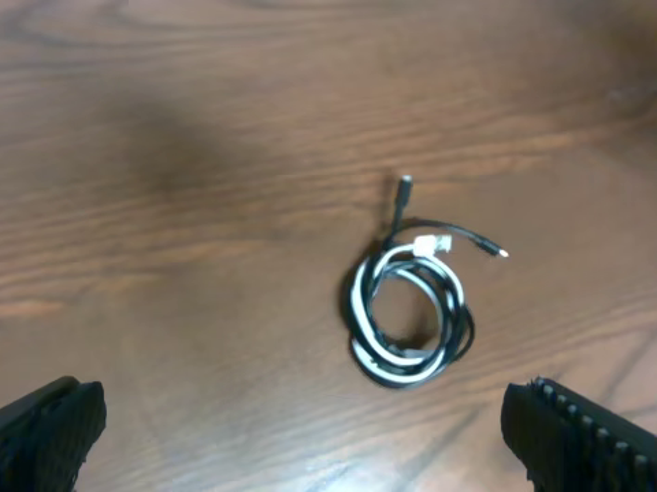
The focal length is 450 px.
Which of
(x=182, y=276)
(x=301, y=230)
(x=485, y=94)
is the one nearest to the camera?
(x=182, y=276)

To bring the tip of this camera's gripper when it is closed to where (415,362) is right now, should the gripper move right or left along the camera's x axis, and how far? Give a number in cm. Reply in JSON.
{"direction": "right", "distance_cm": 6.9}

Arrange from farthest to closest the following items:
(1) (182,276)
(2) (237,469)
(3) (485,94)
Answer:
(3) (485,94) > (1) (182,276) > (2) (237,469)

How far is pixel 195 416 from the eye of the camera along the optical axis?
12.56 inches

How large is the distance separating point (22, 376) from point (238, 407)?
0.509 ft

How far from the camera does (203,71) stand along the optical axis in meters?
0.40

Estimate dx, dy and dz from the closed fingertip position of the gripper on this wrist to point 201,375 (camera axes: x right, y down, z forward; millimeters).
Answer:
(-89, 63, 232)

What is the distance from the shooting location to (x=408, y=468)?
0.34 meters

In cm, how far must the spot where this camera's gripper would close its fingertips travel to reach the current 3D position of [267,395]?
25.4

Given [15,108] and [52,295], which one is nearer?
[52,295]

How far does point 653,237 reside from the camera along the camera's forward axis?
17.33 inches

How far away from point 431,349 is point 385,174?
0.16 metres

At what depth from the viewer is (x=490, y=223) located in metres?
0.41

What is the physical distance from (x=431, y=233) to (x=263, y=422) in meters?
0.21

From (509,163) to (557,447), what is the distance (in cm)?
38.7

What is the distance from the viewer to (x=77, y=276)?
0.33 meters

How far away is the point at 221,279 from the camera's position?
349 mm

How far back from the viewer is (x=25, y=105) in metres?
0.35

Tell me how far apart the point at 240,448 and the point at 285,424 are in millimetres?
37

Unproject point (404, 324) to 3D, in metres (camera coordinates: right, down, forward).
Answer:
(0.062, 0.065, 0.368)

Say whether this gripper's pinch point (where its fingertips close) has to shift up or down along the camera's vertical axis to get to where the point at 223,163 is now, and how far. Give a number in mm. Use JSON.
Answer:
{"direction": "up", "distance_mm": 104}

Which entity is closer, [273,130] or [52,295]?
[52,295]

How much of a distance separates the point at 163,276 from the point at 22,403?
27.6 centimetres

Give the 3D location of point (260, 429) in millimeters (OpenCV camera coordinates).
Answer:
(-50, 136, 326)

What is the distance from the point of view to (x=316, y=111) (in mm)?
406

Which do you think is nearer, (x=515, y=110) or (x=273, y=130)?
(x=273, y=130)

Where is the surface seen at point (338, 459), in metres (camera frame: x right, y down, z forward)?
(0.007, 0.160, 0.331)
